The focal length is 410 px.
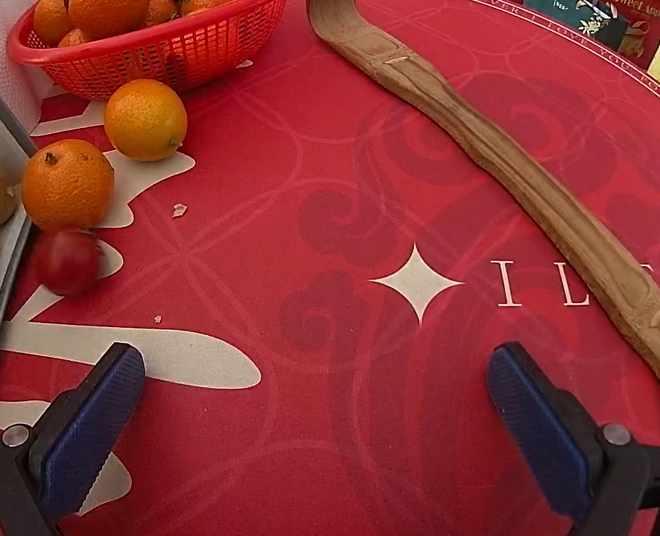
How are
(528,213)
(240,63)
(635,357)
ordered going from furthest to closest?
(240,63) > (528,213) > (635,357)

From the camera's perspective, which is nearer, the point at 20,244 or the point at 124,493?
the point at 124,493

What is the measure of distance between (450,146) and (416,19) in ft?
0.437

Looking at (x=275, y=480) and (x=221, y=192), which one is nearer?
(x=275, y=480)

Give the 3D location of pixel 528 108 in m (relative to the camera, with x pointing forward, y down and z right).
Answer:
(0.188, -0.083, 0.107)

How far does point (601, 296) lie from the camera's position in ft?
0.411

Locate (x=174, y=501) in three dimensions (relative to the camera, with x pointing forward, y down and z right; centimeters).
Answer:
(9.4, 6.6, -4.2)

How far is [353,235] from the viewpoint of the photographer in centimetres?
14.2

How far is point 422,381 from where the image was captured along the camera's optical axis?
0.116 metres

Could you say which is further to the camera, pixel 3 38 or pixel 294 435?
pixel 3 38

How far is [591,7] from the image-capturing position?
742 millimetres

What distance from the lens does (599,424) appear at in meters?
0.106

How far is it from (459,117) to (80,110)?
0.194m

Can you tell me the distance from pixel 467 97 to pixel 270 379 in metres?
0.166

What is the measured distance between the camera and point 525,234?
145mm

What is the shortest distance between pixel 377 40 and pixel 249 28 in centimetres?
7.6

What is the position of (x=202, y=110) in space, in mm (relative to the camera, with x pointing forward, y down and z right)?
(176, -74, -60)

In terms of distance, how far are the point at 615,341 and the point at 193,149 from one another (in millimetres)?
186

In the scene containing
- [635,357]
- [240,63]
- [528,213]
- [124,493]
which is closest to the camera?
[124,493]

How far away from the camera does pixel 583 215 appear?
5.48 inches

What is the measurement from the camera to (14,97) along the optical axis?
151 millimetres

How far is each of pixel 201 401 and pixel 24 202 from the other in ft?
0.317

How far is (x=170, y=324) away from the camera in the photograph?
4.81 inches
